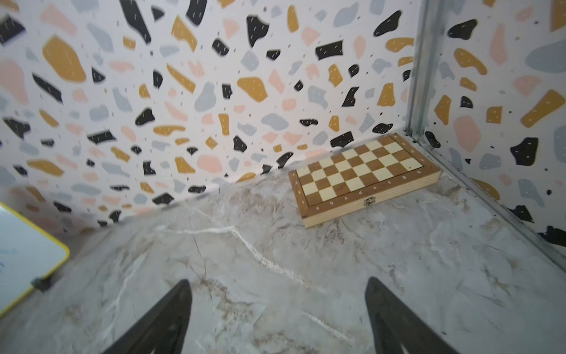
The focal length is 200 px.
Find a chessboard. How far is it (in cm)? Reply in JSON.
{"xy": [380, 170], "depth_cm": 35.7}
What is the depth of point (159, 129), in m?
0.428
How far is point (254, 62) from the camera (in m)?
0.372
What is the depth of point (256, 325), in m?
0.276
